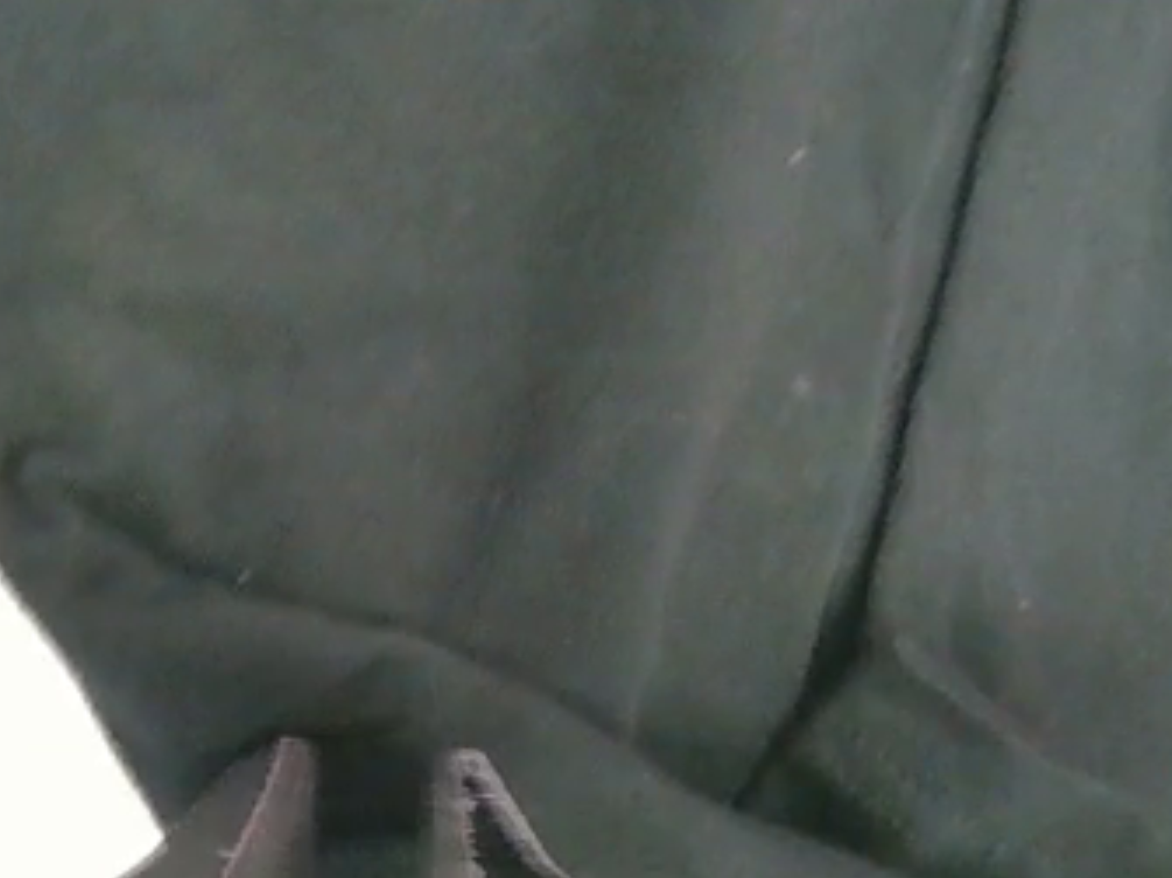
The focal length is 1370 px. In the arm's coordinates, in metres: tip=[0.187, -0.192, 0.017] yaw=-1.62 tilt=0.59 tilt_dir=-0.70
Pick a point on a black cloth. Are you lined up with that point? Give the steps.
Black cloth: at (757, 271)
Where the gripper would land: (360, 761)
Offset right in the picture: about 0.049 m
Offset up in the picture: about 0.050 m
Picture right, in the arm's axes = (cos(yaw), sin(yaw)) = (cos(-1.62), sin(-1.62)) = (-0.049, -0.999)
Picture up, in the arm's axes = (-sin(yaw), cos(yaw)) = (0.999, -0.049)
Move = offset right * picture right + offset up * picture up = 0.049 * (-0.049, -0.999) + 0.050 * (0.999, -0.049) = (0.048, -0.051) m
New position = tip + move = (0.187, -0.192) + (0.048, -0.051) = (0.235, -0.243) m
Length of the move = sqrt(0.048^2 + (-0.051)^2) = 0.070 m
Lined up (within 0.02 m)? 0.070 >= 0.02, so no
